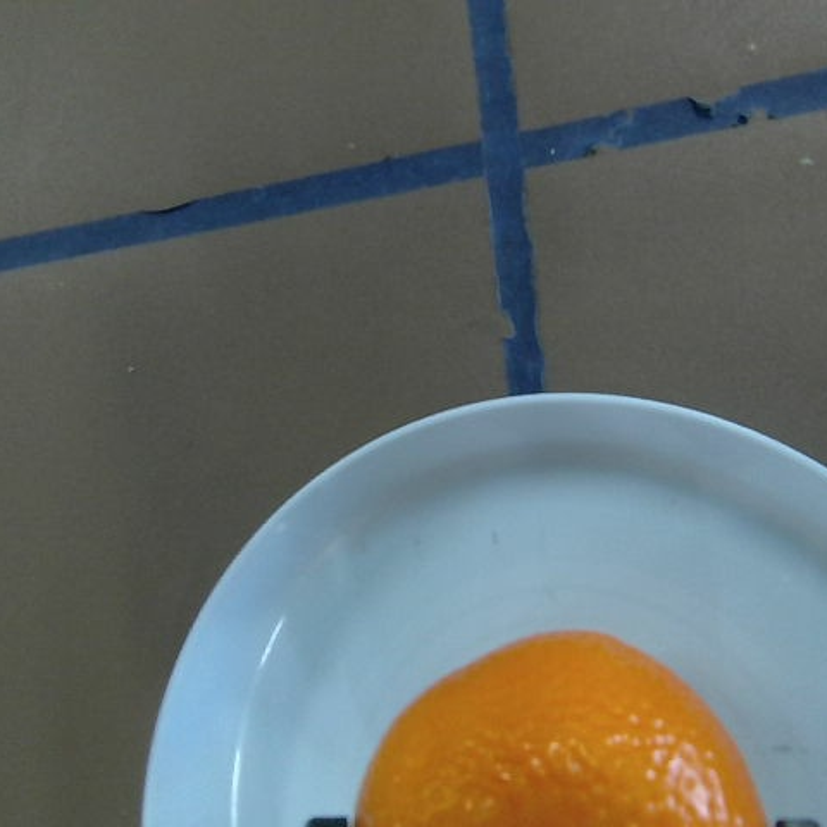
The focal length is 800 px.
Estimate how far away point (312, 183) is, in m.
0.215
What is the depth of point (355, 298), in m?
0.208
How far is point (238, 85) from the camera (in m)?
0.225
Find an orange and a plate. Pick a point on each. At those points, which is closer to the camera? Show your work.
Orange: at (564, 731), depth ≈ 13.3 cm
Plate: at (498, 521), depth ≈ 18.5 cm
Compare the depths: 13.3 < 18.5
Closer: orange
